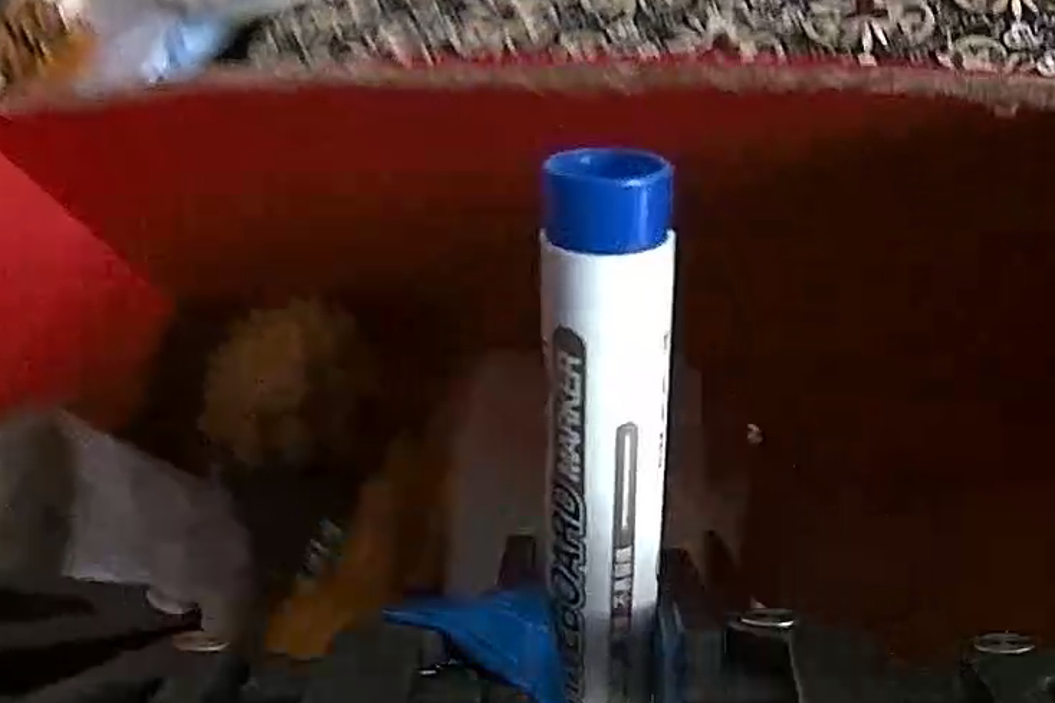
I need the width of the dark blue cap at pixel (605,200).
1.1 centimeters
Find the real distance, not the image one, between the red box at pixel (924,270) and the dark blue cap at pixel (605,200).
11.5 centimeters
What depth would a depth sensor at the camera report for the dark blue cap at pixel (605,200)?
8.9 centimeters
